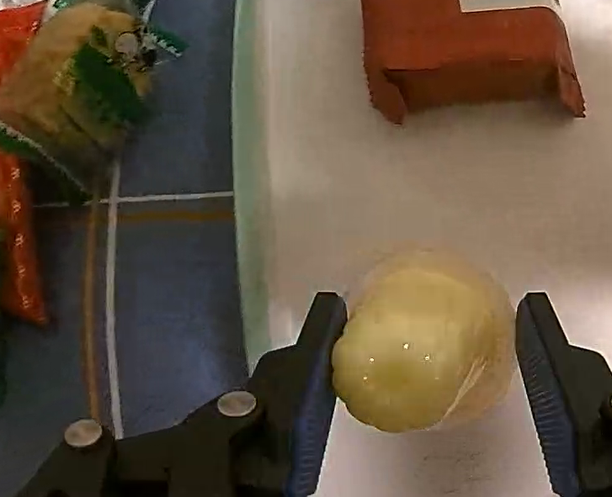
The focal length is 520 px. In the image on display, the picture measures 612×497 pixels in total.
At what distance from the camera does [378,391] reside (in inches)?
3.82

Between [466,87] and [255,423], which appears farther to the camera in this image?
[466,87]

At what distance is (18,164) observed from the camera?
0.160 metres

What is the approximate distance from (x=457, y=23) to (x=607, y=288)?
0.100m

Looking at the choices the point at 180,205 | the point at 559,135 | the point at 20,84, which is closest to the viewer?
the point at 20,84

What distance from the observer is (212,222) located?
0.580ft

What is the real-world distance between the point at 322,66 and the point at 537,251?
0.099m

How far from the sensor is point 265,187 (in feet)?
0.546

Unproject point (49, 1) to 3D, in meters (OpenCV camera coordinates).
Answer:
(-0.098, -0.082, 0.155)

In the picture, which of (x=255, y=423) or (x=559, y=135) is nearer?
(x=255, y=423)

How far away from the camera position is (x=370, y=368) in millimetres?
98

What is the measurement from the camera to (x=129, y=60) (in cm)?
16.4

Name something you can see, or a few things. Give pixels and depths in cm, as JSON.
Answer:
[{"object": "tray", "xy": [261, 187], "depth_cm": 16.0}, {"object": "pale bun", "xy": [421, 355], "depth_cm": 9.5}]

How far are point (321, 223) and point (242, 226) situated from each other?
33 mm

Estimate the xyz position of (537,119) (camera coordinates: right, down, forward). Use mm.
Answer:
(79, -44, 162)

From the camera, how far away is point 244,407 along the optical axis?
0.083 meters

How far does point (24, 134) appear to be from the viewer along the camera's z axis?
143 millimetres

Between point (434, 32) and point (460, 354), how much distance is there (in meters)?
0.103
